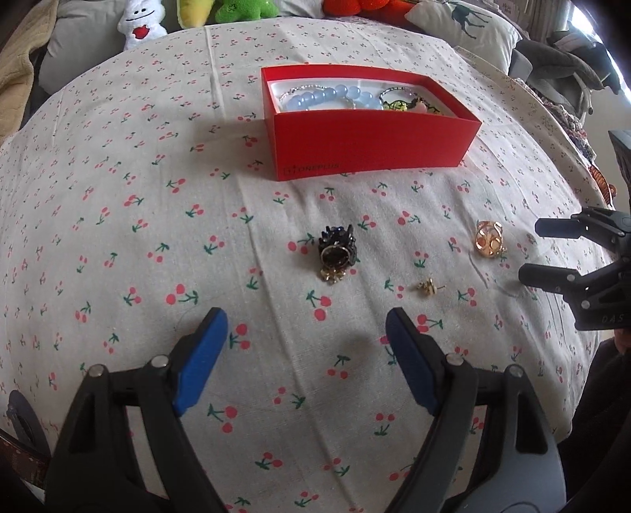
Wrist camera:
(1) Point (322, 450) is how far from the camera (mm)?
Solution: It's 85 millimetres away.
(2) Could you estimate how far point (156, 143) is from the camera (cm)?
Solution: The camera is 17.4 centimetres from point (156, 143).
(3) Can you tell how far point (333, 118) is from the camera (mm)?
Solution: About 134 millimetres from the camera.
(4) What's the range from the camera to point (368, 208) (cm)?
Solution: It's about 16.2 centimetres away.
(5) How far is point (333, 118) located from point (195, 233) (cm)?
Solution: 11.0 centimetres
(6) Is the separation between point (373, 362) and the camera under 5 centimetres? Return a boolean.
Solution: False
